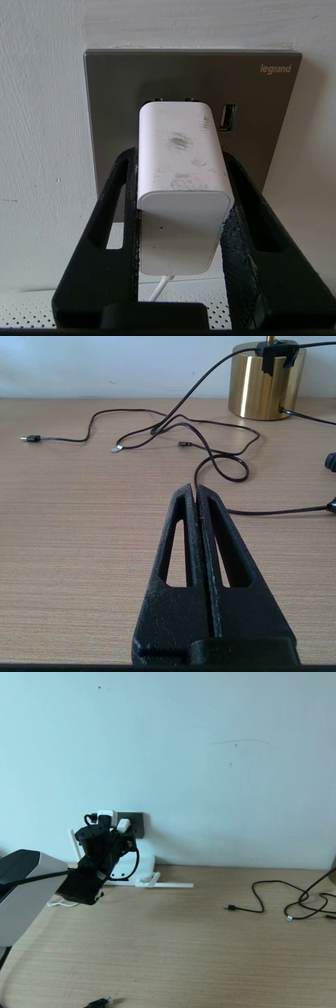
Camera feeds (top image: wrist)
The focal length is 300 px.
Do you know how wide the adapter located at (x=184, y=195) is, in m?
0.030 metres

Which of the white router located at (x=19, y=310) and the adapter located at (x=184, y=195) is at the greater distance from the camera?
The white router

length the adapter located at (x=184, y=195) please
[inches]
2.8 inches

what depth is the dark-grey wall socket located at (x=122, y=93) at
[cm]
12.5 centimetres

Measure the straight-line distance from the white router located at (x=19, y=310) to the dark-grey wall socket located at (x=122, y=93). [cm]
16.1 centimetres

